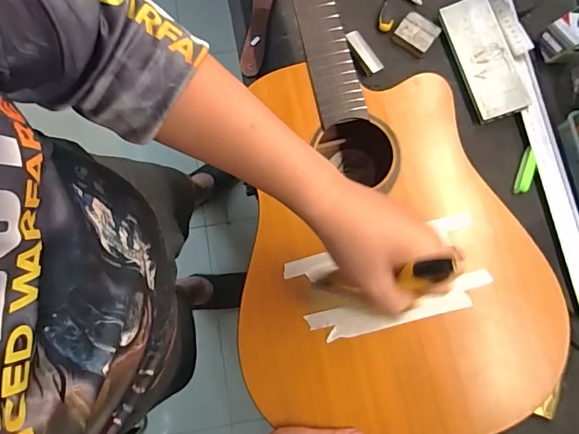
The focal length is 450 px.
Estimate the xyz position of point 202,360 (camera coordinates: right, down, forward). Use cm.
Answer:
(-26.7, 43.4, 139.1)

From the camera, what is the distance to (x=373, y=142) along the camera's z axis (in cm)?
66.7

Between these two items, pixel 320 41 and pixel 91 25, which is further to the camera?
pixel 320 41

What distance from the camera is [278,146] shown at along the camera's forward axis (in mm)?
374

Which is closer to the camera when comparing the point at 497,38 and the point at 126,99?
the point at 126,99

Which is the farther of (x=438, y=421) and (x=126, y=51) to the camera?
(x=438, y=421)

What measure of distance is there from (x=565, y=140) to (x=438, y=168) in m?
0.277

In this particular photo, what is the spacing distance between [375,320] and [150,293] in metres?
0.273

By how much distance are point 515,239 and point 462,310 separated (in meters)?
0.109

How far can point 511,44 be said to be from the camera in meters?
0.688

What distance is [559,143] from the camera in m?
0.713

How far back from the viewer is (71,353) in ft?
0.972

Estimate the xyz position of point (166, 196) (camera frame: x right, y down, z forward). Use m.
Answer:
(-0.211, -0.037, 0.759)

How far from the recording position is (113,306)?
13.34 inches

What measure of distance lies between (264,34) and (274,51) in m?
0.031

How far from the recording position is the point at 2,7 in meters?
0.238

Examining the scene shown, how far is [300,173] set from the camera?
1.228 ft

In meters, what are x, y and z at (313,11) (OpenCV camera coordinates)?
(0.034, -0.290, 0.609)

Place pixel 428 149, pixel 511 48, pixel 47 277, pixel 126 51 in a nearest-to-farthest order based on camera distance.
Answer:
pixel 47 277, pixel 126 51, pixel 428 149, pixel 511 48

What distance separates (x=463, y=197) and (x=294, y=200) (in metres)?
0.283

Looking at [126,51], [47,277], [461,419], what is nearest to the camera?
[47,277]

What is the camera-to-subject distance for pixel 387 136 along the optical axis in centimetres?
58.5

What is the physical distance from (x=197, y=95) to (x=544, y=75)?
0.644 meters
